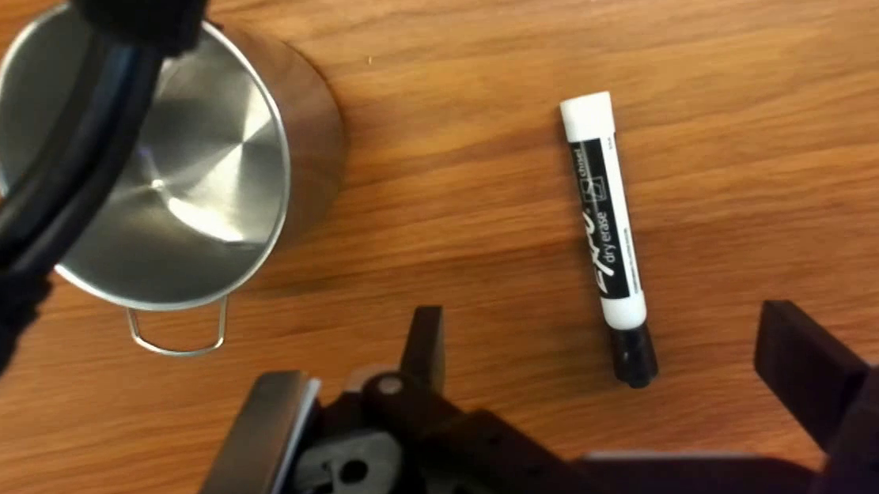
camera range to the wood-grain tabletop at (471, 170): 238 mm
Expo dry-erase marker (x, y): (604, 228)
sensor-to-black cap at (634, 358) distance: 238 mm
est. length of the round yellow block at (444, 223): can't see any round yellow block
